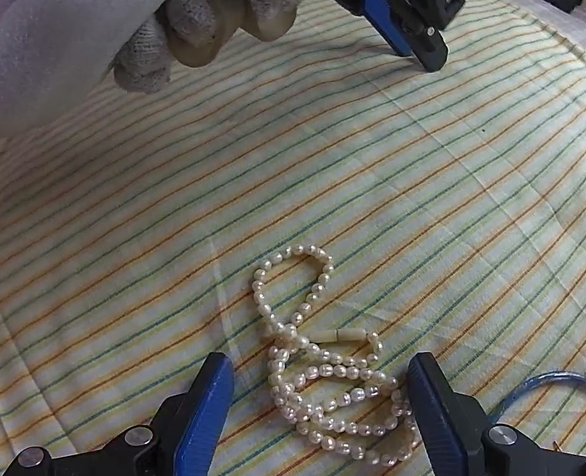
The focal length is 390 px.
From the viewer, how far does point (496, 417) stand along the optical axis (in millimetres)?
102

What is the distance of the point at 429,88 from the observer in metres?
0.184

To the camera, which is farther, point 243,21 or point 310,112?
point 310,112

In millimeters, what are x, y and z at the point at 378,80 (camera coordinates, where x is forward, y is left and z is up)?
(187, -43, 83)

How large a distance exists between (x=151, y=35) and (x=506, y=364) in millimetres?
155

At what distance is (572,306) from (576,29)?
0.307m

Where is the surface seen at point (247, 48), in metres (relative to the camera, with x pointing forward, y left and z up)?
(0.206, 0.028, 0.110)

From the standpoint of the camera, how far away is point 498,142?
16.4 cm

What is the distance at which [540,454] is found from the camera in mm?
60

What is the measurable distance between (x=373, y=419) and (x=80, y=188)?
15.5cm

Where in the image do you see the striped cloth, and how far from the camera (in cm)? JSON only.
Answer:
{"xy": [517, 221], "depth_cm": 14.0}

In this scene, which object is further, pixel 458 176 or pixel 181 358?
pixel 458 176

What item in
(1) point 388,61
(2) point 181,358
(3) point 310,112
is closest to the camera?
(2) point 181,358

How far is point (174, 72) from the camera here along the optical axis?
19.9cm

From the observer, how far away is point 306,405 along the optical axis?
110 millimetres

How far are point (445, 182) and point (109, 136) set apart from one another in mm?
160

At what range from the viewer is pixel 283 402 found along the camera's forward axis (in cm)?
11.0

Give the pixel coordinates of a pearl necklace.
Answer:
(332,384)

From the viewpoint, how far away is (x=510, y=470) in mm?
57
